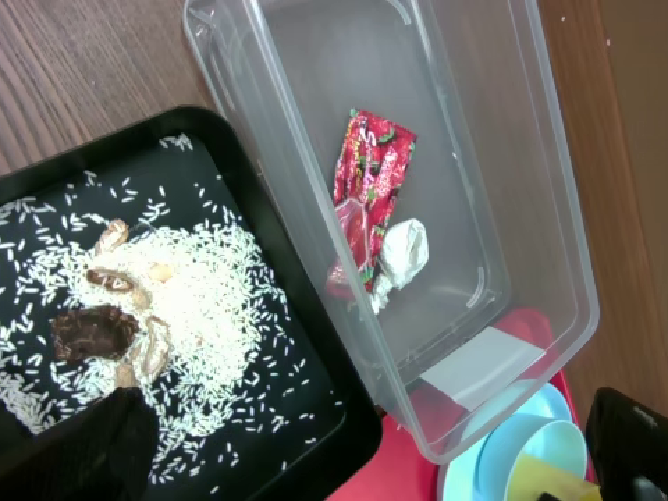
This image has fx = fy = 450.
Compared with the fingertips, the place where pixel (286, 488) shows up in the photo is lower.
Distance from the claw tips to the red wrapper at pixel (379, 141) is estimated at 10.4 inches.
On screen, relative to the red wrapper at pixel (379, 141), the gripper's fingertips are lower.
